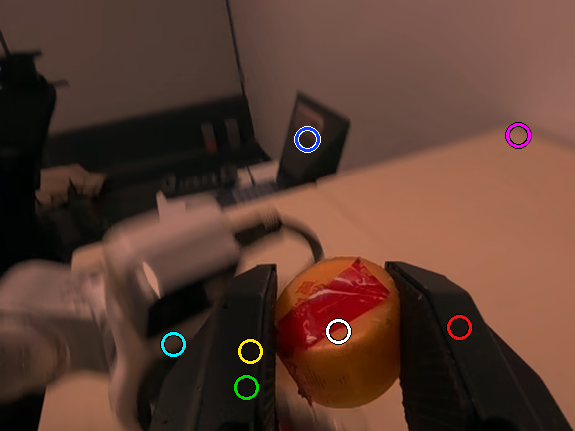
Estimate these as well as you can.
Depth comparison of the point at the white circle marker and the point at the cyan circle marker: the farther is the point at the cyan circle marker.
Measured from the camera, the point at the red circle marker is 7.0 cm away.
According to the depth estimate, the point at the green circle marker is 6.1 cm from the camera.
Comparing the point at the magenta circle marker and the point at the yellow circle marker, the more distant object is the point at the magenta circle marker.
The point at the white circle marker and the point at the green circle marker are 2.7 cm apart.
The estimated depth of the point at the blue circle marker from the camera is 94.1 cm.
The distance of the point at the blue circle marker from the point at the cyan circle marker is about 78.5 cm.
